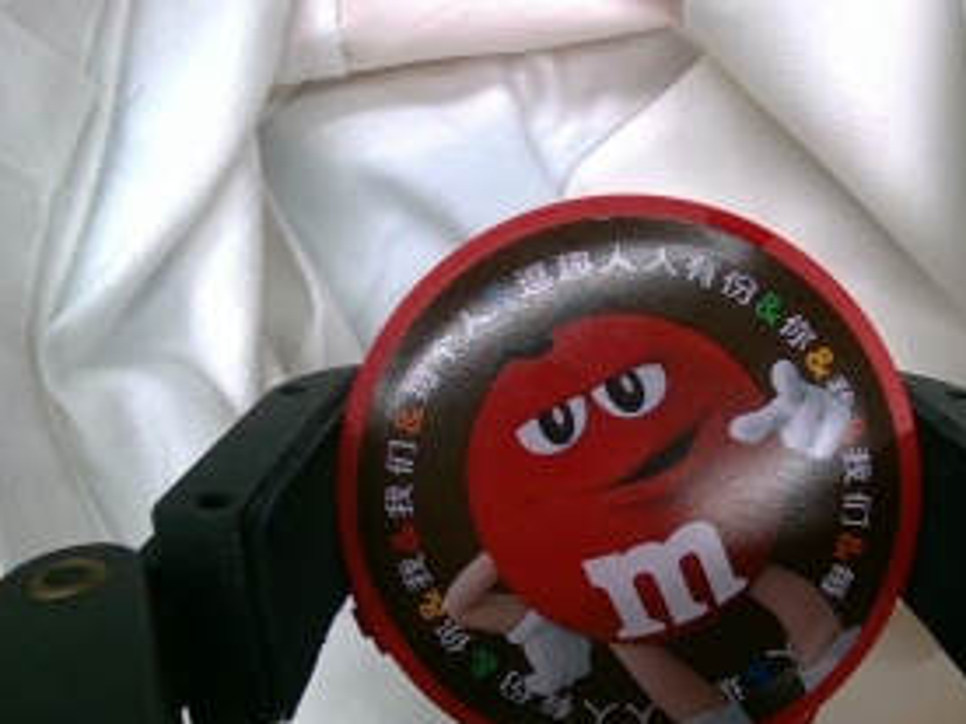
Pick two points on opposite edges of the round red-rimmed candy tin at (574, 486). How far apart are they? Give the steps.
Actual span: about 5.6 cm
Edge pixels: (341, 486), (915, 486)
Span in the image = 915 - 341 = 574 px
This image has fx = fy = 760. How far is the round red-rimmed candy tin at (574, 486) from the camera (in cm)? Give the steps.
Depth = focal length * actual span / span in the image = 760 * 5.6 / 574 = 7.4 cm
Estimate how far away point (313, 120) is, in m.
0.211
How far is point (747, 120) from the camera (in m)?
0.201
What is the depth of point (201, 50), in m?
0.169
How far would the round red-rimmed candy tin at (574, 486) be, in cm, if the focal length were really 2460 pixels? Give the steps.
Depth = focal length * actual span / span in the image = 2460 * 5.6 / 574 = 24.0 cm
